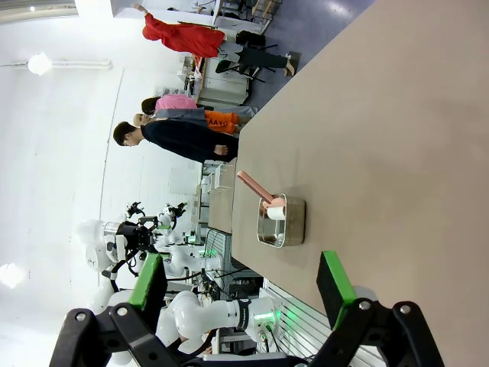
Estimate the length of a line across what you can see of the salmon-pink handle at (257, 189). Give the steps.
Physical span ~ 10.9 cm
Opposite edges: (238, 172), (271, 201)
Span in pixels = sqrt((271 - 238)**2 + (201 - 172)**2) = 44 px
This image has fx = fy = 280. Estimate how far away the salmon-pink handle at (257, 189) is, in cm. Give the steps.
Depth = focal length * physical span / span in pixels = 280 * 10.9 / 44 = 69.4 cm
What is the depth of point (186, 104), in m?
3.77
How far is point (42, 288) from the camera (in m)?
3.96
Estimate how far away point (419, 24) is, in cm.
31.3
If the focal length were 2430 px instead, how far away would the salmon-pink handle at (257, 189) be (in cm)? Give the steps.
Depth = focal length * physical span / span in pixels = 2430 * 10.9 / 44 = 602.0 cm
